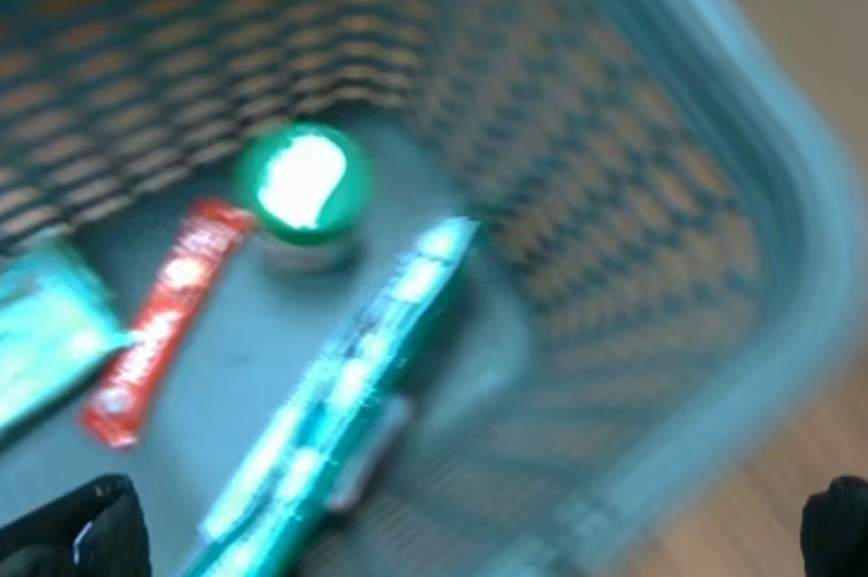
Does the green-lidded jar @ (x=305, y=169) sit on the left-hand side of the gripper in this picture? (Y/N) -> Y
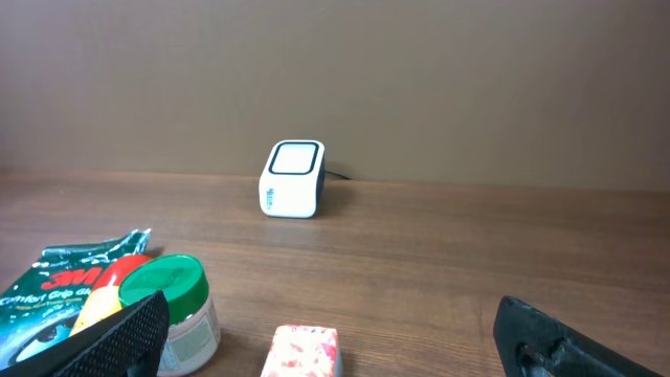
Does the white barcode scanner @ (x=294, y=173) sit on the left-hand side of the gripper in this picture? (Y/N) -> Y
